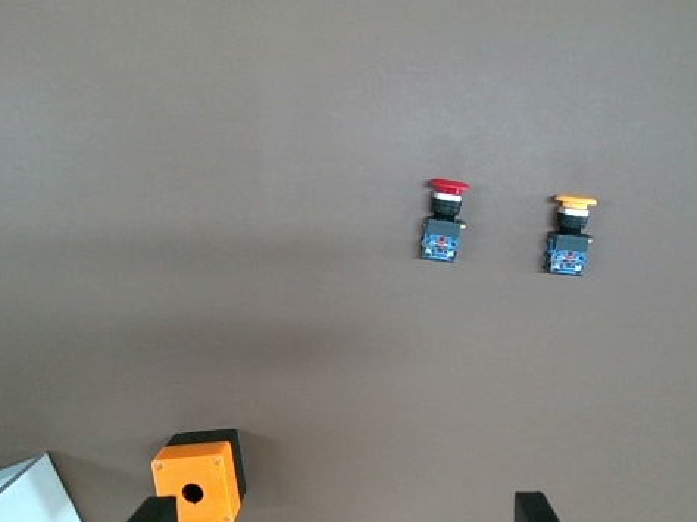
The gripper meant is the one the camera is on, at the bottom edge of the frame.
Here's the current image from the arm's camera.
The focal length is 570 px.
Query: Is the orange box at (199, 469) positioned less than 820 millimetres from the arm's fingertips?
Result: Yes.
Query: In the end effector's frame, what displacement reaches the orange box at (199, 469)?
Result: Left: 168 millimetres, down: 156 millimetres, forward: 382 millimetres.
